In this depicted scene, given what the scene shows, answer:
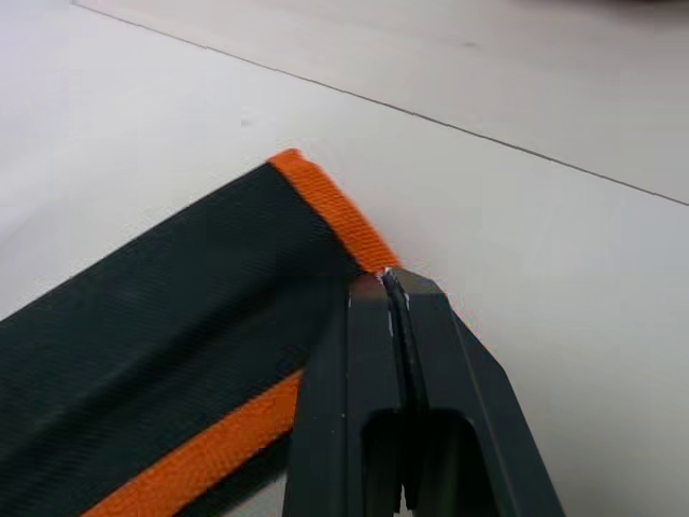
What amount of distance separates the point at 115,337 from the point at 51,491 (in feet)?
0.109

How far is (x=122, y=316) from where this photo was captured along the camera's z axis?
0.103 meters

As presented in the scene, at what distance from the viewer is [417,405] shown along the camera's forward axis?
0.195ft

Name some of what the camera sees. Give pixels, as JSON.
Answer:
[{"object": "table", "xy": [538, 280]}]

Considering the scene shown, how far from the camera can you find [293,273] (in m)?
0.106

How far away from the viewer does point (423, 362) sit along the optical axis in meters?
0.063

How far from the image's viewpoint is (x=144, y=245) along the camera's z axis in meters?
0.116

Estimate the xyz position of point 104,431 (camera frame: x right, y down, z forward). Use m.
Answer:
(-0.053, 0.040, 0.092)

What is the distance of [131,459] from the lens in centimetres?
8.8

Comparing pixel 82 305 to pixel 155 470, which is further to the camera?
pixel 82 305

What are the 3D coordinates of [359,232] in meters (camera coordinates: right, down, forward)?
(0.004, -0.005, 0.112)

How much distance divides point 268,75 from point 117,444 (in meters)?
0.156

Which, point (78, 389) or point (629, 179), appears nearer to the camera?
point (78, 389)

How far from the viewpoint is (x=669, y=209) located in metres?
0.114

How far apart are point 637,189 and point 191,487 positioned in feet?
0.452

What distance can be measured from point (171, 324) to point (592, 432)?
0.303ft

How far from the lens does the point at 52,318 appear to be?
0.349 feet
